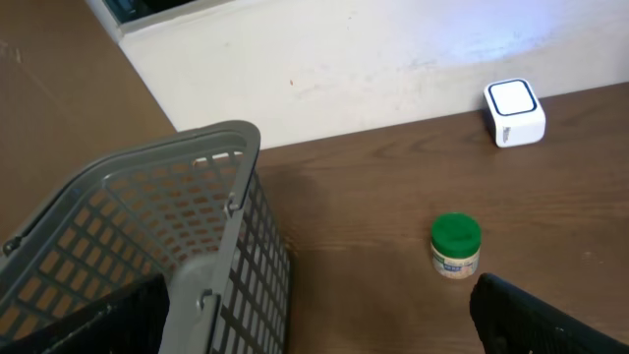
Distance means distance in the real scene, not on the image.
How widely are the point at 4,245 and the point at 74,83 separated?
352 millimetres

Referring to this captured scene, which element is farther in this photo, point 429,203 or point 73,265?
point 429,203

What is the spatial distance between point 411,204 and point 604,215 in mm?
290

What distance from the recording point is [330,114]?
0.786m

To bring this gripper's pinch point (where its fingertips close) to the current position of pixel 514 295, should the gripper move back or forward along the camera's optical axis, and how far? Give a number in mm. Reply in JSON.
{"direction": "back", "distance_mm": 18}

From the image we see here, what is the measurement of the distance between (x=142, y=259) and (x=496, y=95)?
730 millimetres

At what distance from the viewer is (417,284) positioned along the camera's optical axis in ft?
1.608

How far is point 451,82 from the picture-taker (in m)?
0.712

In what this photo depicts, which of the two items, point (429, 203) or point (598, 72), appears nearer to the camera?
point (429, 203)

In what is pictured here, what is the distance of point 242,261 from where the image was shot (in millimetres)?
307

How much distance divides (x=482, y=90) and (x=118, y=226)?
77.1 cm

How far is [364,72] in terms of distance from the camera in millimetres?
711

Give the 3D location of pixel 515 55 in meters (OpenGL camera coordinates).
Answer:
(0.419, 0.256, -0.664)

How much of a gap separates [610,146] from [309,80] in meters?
0.598

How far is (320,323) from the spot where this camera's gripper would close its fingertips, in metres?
0.435

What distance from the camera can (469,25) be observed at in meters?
0.631

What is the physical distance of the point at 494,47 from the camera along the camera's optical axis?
657 mm

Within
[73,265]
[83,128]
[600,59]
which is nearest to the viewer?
[73,265]

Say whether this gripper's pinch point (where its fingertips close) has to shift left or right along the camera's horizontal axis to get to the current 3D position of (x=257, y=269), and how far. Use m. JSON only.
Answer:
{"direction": "left", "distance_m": 0.064}

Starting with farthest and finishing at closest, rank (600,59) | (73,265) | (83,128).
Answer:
(600,59) > (83,128) > (73,265)

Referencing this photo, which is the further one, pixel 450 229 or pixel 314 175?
pixel 314 175

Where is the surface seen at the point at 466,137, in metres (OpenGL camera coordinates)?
(0.327, 0.088, -0.693)

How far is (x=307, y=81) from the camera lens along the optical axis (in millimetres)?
733

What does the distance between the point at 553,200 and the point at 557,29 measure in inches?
14.03

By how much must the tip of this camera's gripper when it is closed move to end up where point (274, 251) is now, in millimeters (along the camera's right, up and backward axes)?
(-58, -70, -356)

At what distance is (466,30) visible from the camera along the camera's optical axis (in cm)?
64.0

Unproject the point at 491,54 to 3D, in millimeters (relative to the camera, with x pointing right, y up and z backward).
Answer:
(370, 259, -668)
